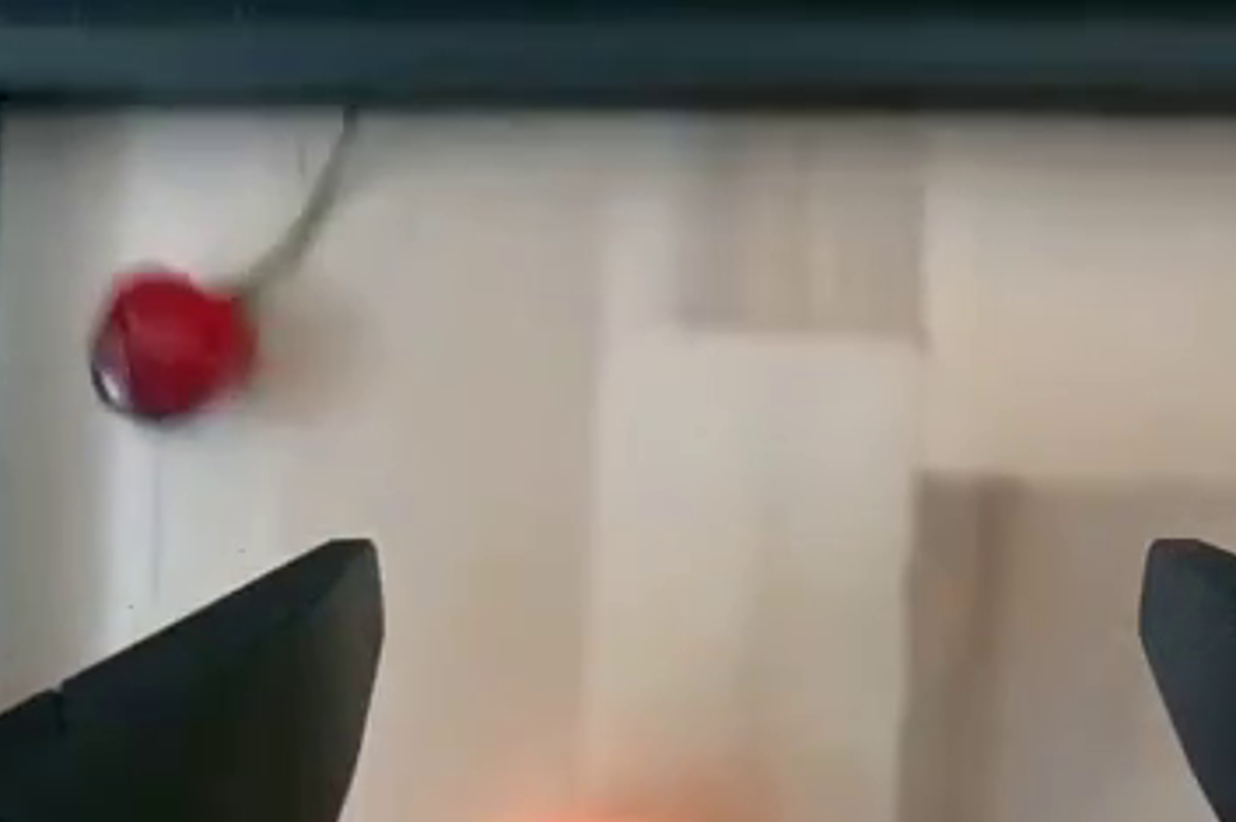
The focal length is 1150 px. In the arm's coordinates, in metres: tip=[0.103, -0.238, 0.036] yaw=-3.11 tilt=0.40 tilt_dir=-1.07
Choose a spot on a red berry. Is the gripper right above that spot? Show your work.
Red berry: pixel (176, 341)
Going straight down, the gripper lands at: (832, 533)
Offset right in the picture ≈ -0.085 m
Offset up in the picture ≈ 0.026 m
Picture right, in the arm's axes = (cos(yaw), sin(yaw)) = (cos(-3.11), sin(-3.11)) = (-1.000, -0.032)
Picture up, in the arm's axes = (-sin(yaw), cos(yaw)) = (0.032, -1.000)
Move = offset right · picture right + offset up · picture up = -0.085 · (-1.000, -0.032) + 0.026 · (0.032, -1.000) = (0.086, -0.023) m
Target = tip + move = (0.103, -0.238) + (0.086, -0.023) = (0.189, -0.261) m
Distance to move = √(0.086² + (-0.023)²) = 0.089 m
Lined up (within 0.02 m)? 0.089 ≥ 0.02, so no
